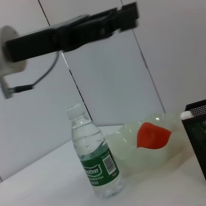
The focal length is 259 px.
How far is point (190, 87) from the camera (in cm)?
61.4
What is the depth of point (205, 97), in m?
0.59
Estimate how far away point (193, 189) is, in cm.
39.0
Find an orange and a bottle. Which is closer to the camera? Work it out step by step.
Orange: at (152, 134), depth: about 52.7 cm
Bottle: at (95, 161), depth: about 45.2 cm
Compare the depths: 45.2 < 52.7
Answer: bottle
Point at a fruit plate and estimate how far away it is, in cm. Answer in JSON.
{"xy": [144, 160], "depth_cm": 48.7}
